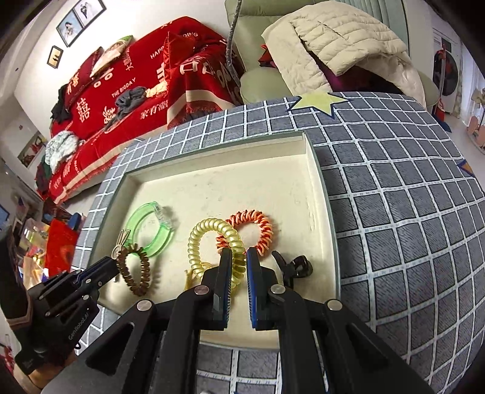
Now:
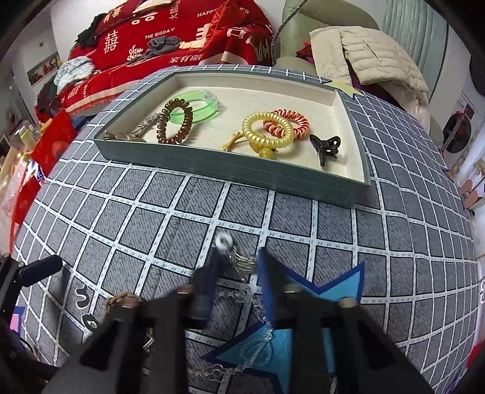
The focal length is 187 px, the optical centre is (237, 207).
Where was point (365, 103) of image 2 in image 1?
[349, 115]
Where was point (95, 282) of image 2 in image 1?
out of view
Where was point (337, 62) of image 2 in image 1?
[302, 60]
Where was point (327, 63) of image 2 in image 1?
[292, 64]
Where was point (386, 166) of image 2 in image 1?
[387, 237]
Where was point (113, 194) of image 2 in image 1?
hidden
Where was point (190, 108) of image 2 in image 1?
[141, 249]
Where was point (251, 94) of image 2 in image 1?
[205, 181]
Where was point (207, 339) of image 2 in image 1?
out of view
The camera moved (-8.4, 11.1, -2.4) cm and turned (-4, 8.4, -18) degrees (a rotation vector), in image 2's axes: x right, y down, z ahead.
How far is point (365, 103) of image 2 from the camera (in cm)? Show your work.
Match in image 1: (349, 115)
Lens distortion: too large to triangulate
Depth ≈ 28.0 cm
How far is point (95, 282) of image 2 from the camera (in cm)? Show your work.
Match in image 1: out of view, so can't triangulate
Depth ≈ 11.5 cm
